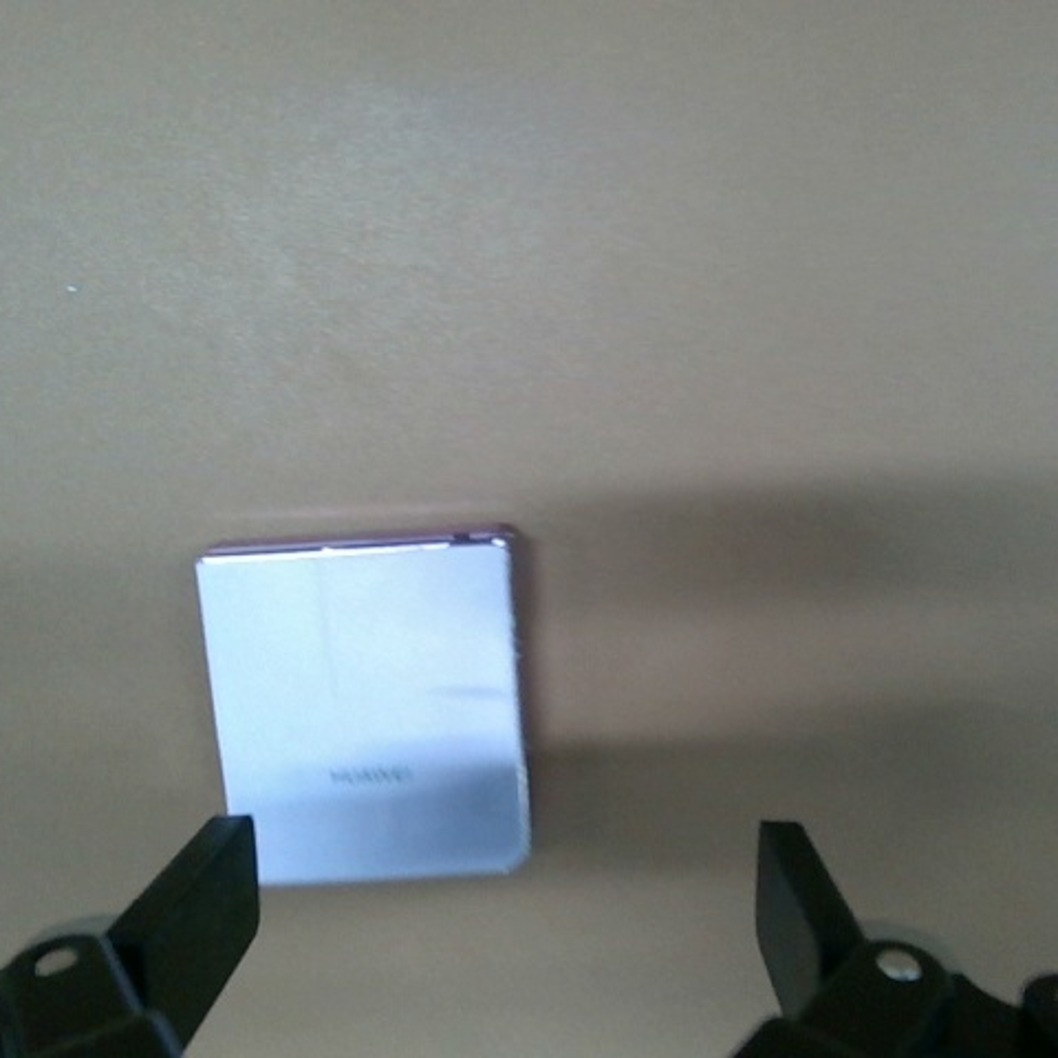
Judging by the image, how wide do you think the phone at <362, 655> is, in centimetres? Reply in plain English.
To fit around the phone at <362, 655>, the fingers should spread 7.5cm.

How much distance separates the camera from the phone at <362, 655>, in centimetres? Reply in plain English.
From the viewpoint of this photo, the phone at <362, 655> is 20.5cm away.

